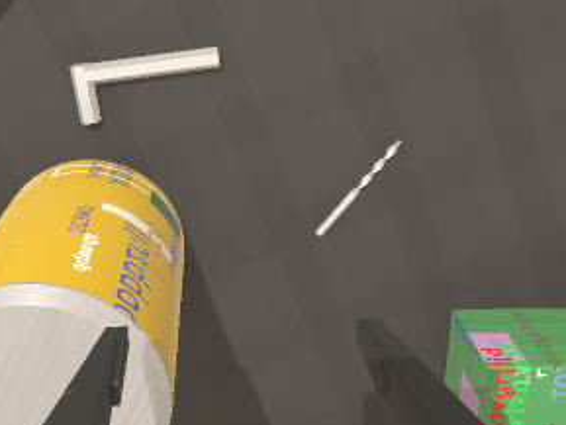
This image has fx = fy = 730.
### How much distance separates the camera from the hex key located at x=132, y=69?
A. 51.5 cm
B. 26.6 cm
B

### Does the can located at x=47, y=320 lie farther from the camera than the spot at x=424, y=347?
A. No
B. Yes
A

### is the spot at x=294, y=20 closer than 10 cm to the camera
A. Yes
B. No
B

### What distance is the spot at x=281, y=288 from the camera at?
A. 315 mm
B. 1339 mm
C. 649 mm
A

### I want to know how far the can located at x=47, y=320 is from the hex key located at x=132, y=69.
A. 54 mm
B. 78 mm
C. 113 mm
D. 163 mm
C

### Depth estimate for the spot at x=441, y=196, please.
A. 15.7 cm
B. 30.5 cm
B

